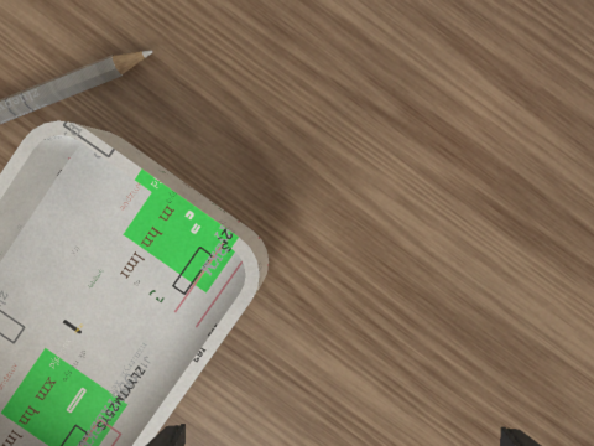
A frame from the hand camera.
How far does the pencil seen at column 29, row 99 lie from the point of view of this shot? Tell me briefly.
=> Roughly 17.8 cm from the viewpoint.
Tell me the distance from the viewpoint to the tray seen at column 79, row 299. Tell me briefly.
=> Its depth is about 18.6 cm.
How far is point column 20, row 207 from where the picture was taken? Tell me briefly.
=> Point column 20, row 207 sits about 17.4 cm away.
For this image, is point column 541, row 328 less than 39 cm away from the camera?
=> yep
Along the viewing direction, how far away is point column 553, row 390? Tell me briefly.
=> 18.3 cm or so.
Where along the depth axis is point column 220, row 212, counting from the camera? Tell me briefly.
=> Point column 220, row 212 sits about 17.6 cm away.
